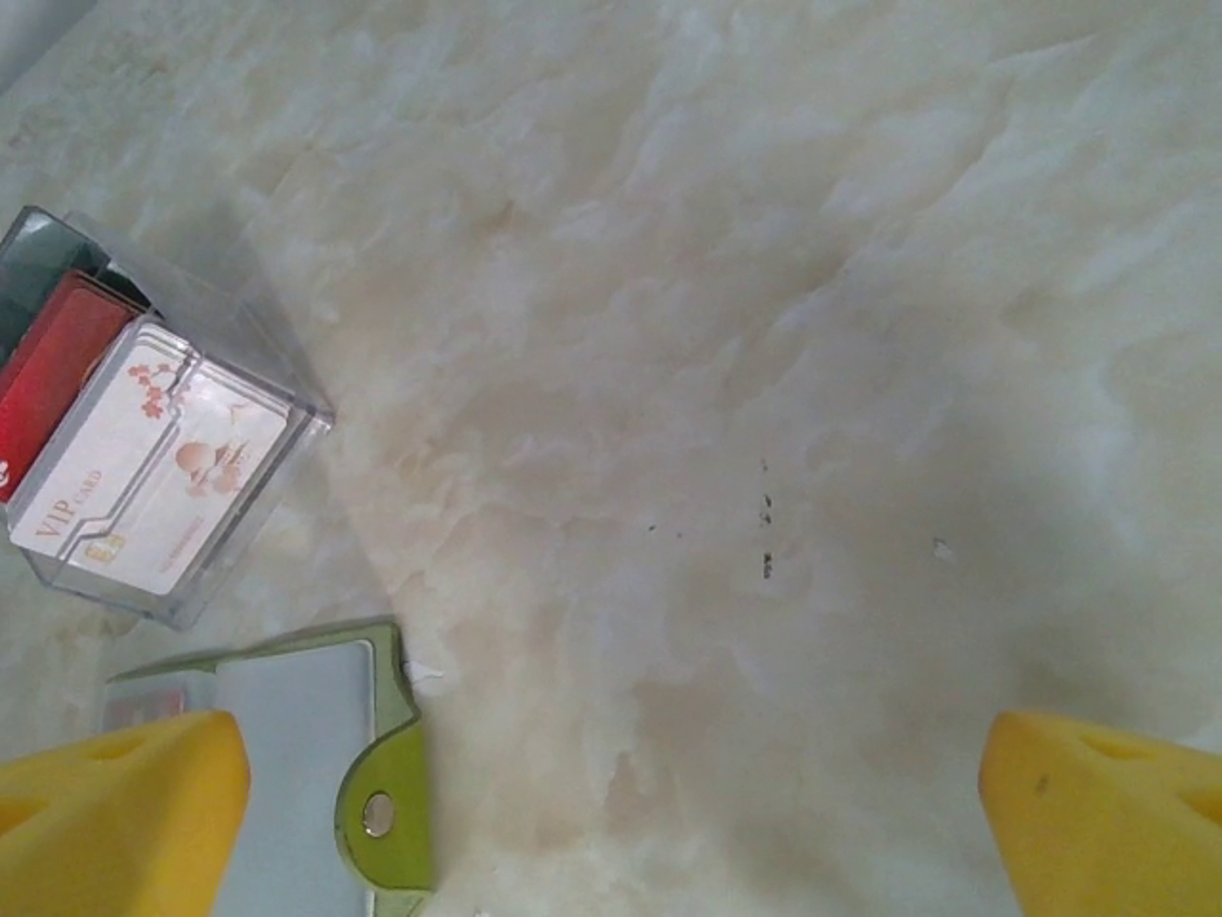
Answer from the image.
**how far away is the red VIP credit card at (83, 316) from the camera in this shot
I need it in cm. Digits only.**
25.4

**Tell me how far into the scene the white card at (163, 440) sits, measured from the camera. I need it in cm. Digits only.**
25.9

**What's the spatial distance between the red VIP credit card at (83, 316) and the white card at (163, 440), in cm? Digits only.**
4.9

